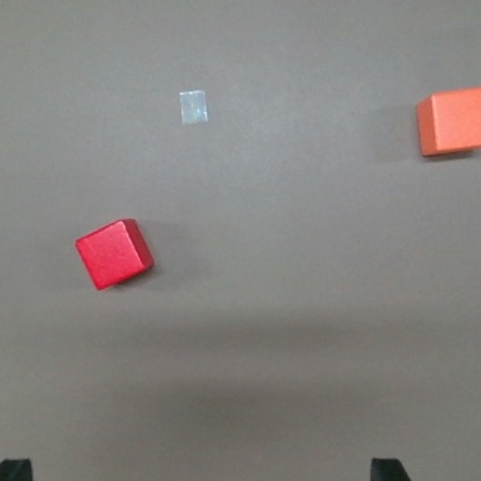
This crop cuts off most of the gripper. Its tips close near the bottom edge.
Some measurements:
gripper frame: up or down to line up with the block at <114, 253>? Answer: up
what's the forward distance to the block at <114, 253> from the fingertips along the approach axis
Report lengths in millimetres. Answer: 345
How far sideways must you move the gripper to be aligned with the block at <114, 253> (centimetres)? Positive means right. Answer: -10.1
